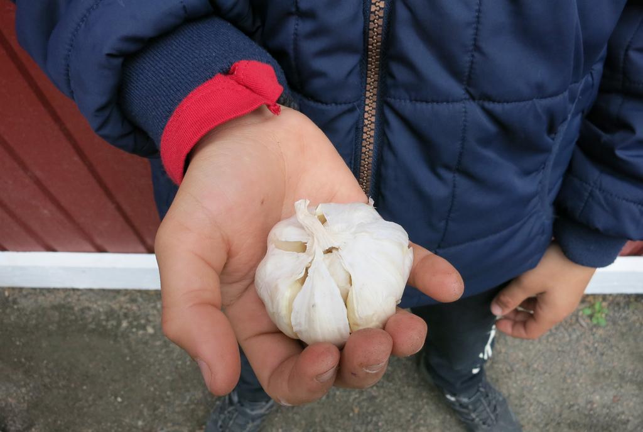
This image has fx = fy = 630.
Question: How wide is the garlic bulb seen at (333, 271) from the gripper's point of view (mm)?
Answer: 60 millimetres.

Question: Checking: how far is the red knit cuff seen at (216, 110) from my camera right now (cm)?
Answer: 22.8 centimetres.

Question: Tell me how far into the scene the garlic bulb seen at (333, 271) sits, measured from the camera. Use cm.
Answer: 24.2 centimetres.

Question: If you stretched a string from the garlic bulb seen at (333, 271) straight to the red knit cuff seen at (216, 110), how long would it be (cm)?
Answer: 7.5 centimetres.

